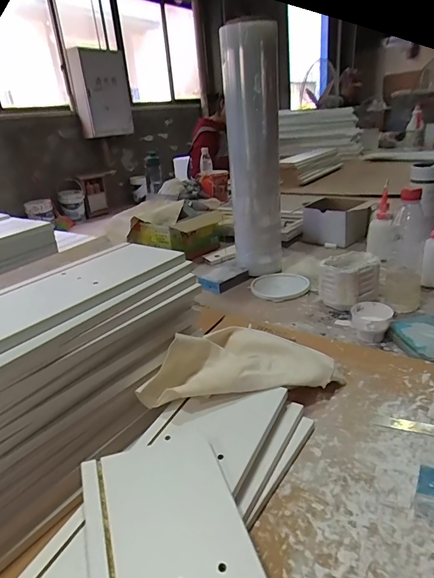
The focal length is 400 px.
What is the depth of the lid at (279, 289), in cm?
88.0
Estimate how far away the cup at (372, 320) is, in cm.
65.7
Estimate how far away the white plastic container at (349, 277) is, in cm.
77.6
